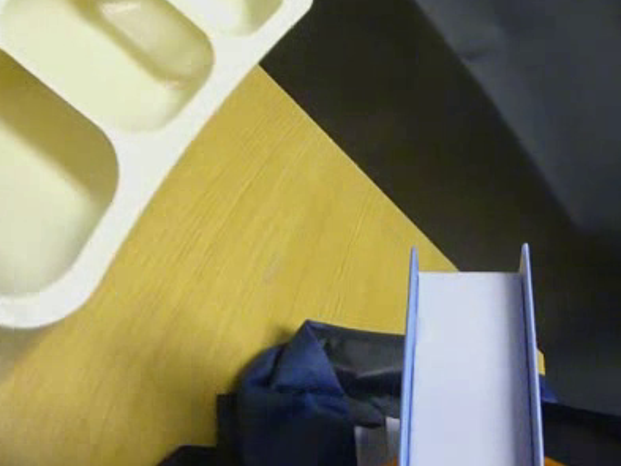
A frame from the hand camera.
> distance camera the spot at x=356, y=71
481 mm
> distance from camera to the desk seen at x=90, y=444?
226 mm
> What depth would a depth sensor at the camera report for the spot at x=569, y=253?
532 mm
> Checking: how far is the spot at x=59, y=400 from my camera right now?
226 mm
